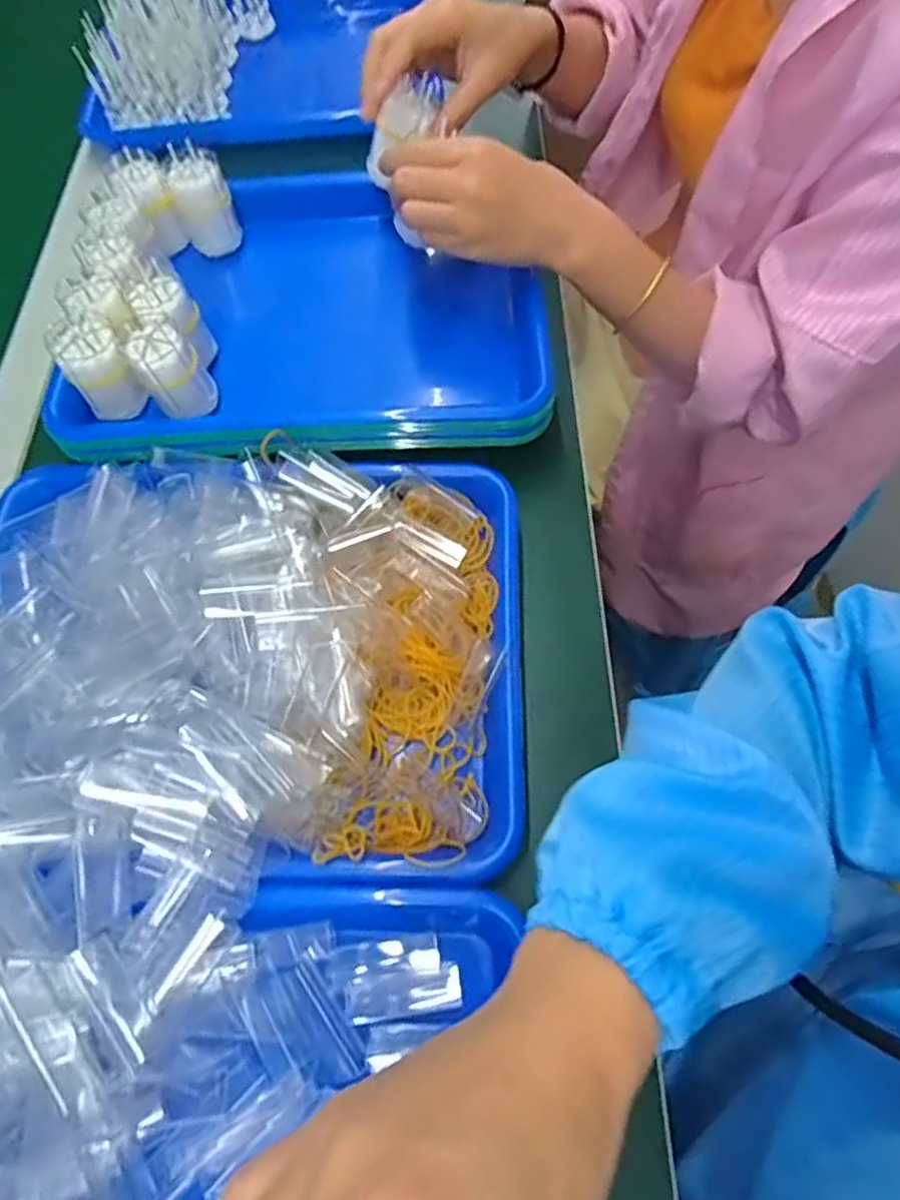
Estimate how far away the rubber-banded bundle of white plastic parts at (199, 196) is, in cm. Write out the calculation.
Opposite edges: (185, 147), (220, 258)
Real span ≈ 8.8 cm
Apparent span = sqrt((220 - 185)^2 + (258 - 147)^2) = 116 px
Focal length ≈ 670 px
Depth = focal length * real span / apparent span = 670 * 8.8 / 116 = 50.8 cm
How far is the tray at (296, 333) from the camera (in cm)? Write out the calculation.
Opposite edges: (47, 393), (554, 377)
Real span ≈ 37.3 cm
Apparent span = sqrt((554 - 47)^2 + (393 - 377)^2) = 507 px
Depth = focal length * real span / apparent span = 670 * 37.3 / 507 = 49.3 cm
